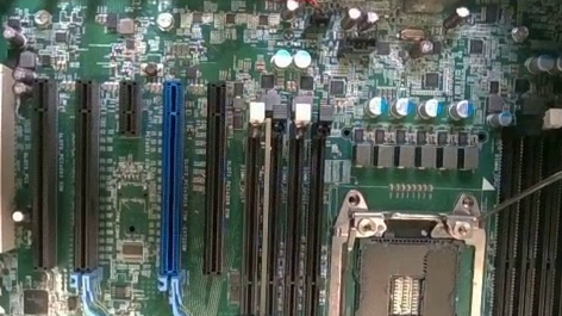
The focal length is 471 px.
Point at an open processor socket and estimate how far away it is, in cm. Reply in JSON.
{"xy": [402, 290], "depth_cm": 22.9}
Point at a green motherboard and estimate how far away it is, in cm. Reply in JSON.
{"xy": [131, 207], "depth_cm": 22.6}
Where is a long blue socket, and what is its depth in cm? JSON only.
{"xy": [170, 177], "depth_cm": 21.7}
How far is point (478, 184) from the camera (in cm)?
22.7
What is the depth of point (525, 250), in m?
0.224
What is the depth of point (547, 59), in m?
0.216
